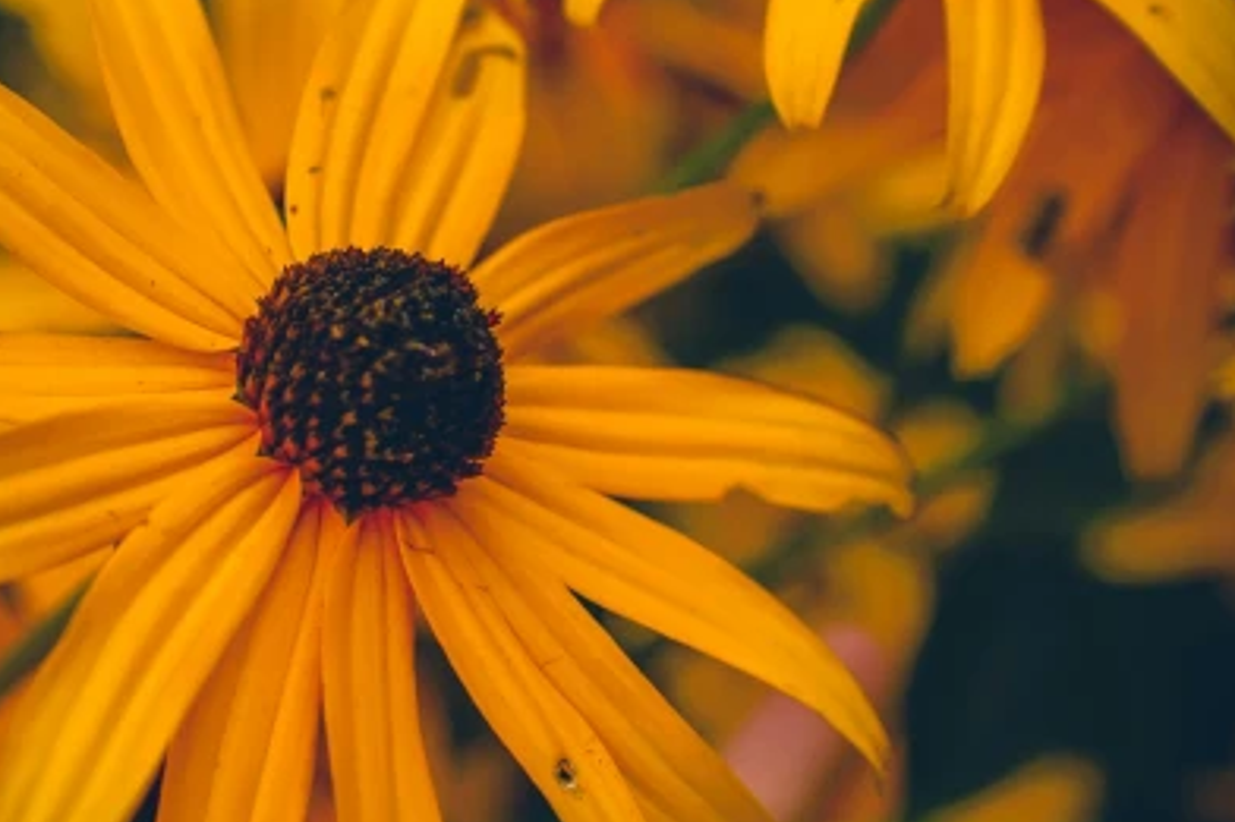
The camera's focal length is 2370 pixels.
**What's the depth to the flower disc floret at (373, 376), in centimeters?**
14.8

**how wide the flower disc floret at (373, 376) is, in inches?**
0.7

